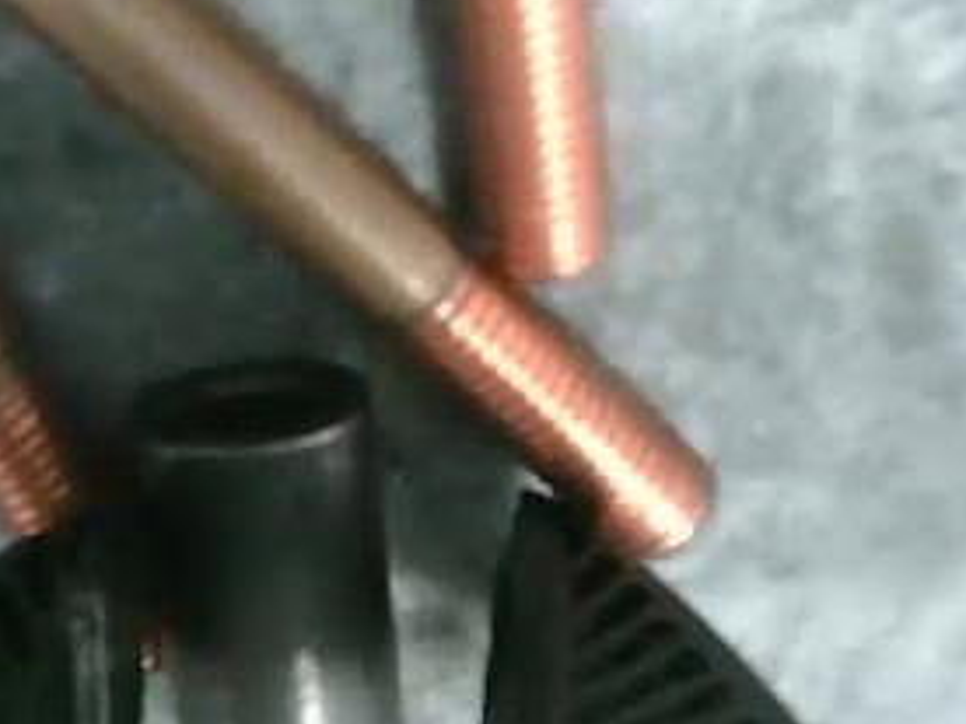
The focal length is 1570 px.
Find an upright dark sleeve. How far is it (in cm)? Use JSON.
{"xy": [278, 613], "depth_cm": 10.9}
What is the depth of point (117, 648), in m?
0.113
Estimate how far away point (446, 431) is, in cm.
12.2
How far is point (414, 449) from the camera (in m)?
0.122
